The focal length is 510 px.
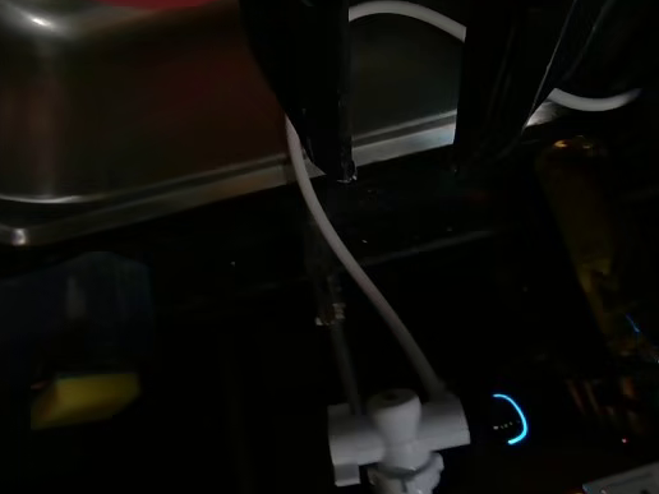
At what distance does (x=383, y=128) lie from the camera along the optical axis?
1.484 feet

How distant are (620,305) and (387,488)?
0.987 feet

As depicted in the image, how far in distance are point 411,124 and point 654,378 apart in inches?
12.25

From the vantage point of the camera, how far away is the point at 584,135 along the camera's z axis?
0.478m

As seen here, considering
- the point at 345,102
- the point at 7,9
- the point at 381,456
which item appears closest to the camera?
the point at 345,102

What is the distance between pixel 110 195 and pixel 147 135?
6.4 centimetres

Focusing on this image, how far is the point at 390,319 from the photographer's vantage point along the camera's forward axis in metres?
0.403

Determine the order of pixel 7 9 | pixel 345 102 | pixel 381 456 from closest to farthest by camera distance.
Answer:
1. pixel 345 102
2. pixel 381 456
3. pixel 7 9

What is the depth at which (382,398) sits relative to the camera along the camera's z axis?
0.303 m

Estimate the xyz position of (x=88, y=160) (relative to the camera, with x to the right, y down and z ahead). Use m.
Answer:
(-0.212, -0.077, 0.458)

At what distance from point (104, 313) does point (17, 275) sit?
3.85 inches

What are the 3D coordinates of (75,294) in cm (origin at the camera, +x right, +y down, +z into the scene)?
(-23.5, 4.4, 48.4)

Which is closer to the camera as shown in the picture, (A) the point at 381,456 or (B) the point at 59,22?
(A) the point at 381,456

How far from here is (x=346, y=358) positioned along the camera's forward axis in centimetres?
46.1

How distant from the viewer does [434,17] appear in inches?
16.86

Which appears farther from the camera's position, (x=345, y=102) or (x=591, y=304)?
(x=591, y=304)

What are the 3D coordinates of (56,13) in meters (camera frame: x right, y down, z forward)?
(-0.244, -0.210, 0.463)

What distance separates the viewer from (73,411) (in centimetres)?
47.1

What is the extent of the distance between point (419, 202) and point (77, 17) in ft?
1.207

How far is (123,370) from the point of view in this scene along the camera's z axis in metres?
0.488

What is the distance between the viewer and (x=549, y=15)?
0.065 meters

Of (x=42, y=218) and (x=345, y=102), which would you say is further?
(x=42, y=218)
